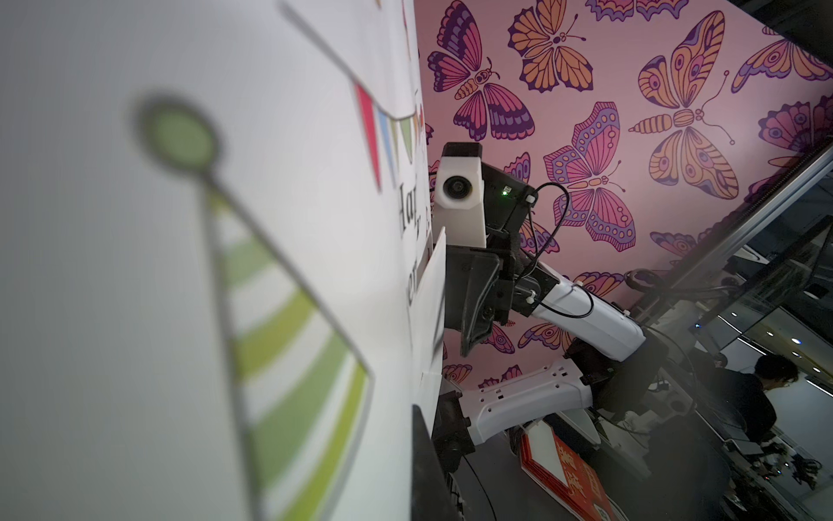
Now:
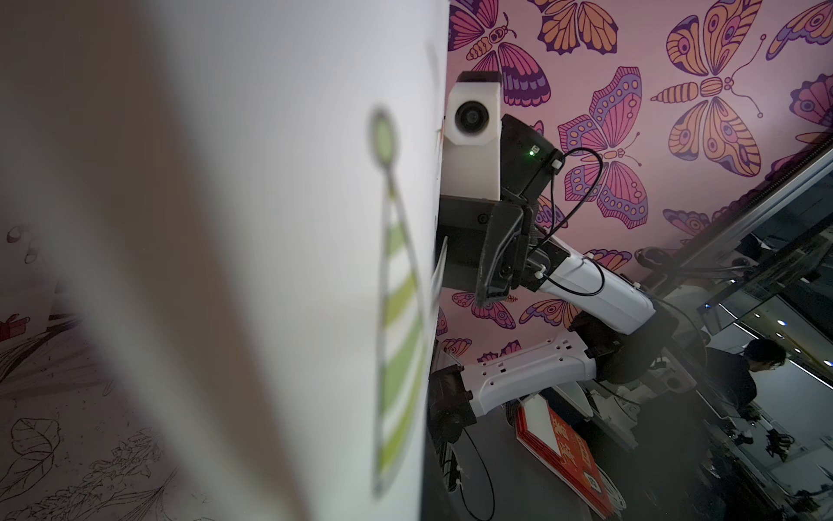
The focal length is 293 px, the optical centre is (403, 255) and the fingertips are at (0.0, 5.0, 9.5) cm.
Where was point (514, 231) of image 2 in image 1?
[493, 279]
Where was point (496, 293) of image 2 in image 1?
[479, 334]
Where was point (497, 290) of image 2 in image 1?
[480, 331]
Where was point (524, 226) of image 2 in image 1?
[502, 272]
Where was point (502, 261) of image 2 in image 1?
[483, 305]
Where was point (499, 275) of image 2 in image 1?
[482, 317]
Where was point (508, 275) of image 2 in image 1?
[490, 316]
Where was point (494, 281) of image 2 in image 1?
[478, 323]
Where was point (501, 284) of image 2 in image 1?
[484, 325]
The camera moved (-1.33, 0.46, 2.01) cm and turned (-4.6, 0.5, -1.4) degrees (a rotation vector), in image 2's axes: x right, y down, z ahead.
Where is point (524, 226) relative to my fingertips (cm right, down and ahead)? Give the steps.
In image 1: (502, 272)
Lens distortion: small
With the camera's turn undone = (502, 272) rotated by (4.6, -0.5, 1.4) degrees = (499, 251)
Parallax in x = 499 − 524 = -25 px
Pixels from centre = 499 − 403 = 96 px
Depth = (focal length × move right − pixels from centre × move ahead) ÷ parallax = (293 × (-1.33) − 96 × 2.01) ÷ (-25) = (-389.69 − 192.96) ÷ (-25) = -582.65 ÷ (-25) = 23.3 cm
Right of the camera ≈ 9.6 cm
Down from the camera ≈ -2.1 cm
From the fingertips = (right, down, depth) − fingertips = (9.6, -2.1, 23.3) − (0.0, 5.0, 9.5) = (9.6, -7.1, 13.8) cm
Between the fingers? no
